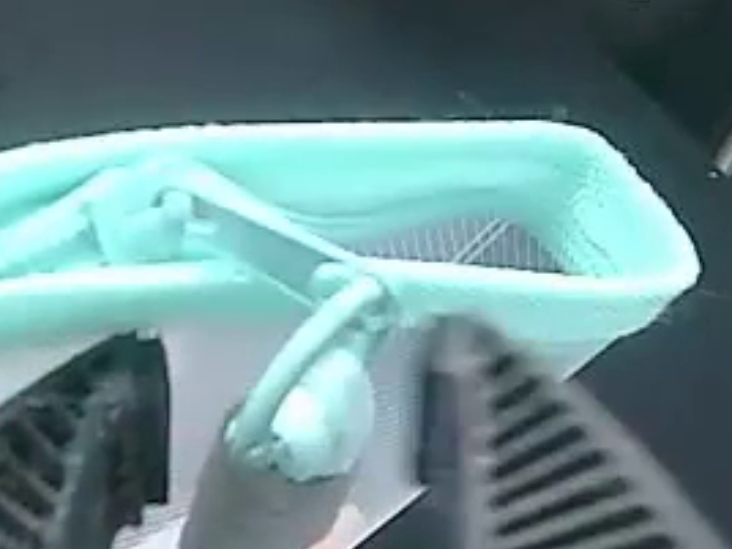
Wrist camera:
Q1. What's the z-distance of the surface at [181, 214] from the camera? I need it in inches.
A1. Roughly 5.1 inches from the viewpoint.

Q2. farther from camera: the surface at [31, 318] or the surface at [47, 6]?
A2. The surface at [47, 6] sits farther back.

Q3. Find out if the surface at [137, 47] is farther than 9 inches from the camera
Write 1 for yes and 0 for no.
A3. 1

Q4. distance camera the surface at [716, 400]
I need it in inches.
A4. Maybe 16.5 inches.

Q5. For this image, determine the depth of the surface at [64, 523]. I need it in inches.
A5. It's 3.9 inches away.

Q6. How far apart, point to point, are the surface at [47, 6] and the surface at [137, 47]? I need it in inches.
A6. My estimate is 1.3 inches.

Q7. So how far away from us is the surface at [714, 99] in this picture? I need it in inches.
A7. It's about 19.2 inches away.

